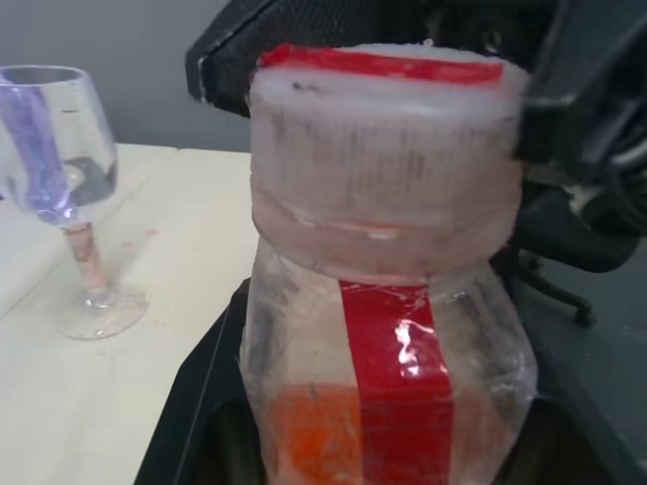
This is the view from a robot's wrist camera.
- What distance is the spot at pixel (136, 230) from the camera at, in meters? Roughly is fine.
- Approx. 0.42m
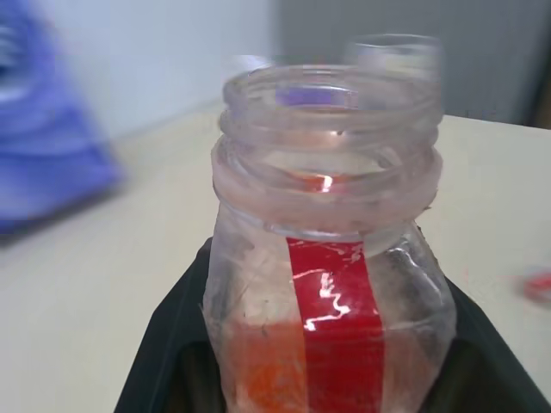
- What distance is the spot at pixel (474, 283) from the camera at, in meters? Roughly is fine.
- Approx. 0.28m
